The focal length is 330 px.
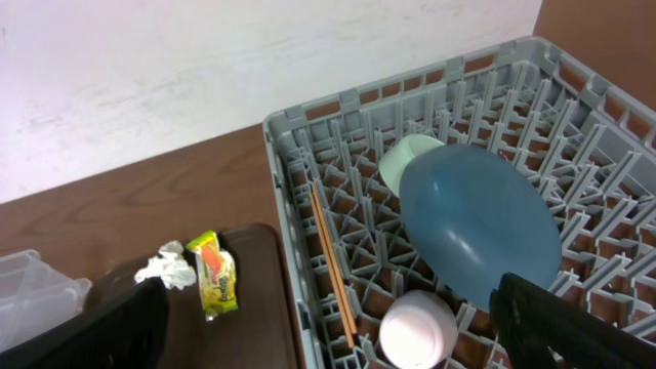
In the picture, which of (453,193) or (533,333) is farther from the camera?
(453,193)

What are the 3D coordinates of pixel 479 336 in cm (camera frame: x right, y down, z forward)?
(17.2, 17.2, 36.8)

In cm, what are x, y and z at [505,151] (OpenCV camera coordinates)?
(28.9, -5.0, 52.7)

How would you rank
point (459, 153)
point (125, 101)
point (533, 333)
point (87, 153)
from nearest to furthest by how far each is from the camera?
point (533, 333)
point (459, 153)
point (125, 101)
point (87, 153)

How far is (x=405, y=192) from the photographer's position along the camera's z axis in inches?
14.23

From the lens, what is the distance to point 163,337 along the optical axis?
94 millimetres

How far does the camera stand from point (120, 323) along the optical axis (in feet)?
0.243

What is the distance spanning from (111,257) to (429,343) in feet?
1.705

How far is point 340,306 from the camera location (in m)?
0.405

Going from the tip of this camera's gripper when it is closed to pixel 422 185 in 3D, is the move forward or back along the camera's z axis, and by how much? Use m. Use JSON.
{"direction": "forward", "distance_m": 0.255}

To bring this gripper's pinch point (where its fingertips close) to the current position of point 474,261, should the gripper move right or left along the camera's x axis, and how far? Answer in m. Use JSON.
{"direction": "right", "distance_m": 0.139}

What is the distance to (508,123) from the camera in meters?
0.552

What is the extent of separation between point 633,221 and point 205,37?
2.185ft

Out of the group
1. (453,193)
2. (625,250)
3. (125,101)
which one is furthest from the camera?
(125,101)

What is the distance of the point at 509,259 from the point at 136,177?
66.1cm

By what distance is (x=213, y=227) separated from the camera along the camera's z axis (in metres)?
0.552

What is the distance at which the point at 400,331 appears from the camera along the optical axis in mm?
301

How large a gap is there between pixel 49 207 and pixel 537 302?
2.735ft

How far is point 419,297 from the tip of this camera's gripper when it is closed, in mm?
275

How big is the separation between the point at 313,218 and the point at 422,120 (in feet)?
0.886

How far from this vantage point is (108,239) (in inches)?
22.75

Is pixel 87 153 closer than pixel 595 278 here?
No

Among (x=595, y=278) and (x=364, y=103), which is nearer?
(x=595, y=278)

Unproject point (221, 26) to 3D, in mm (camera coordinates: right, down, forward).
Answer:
(-168, -256, 542)

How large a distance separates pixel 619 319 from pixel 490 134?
11.91 inches

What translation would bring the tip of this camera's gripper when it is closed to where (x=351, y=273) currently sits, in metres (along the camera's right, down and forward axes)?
(0.035, 0.085, 0.345)

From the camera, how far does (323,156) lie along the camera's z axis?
1.914 feet
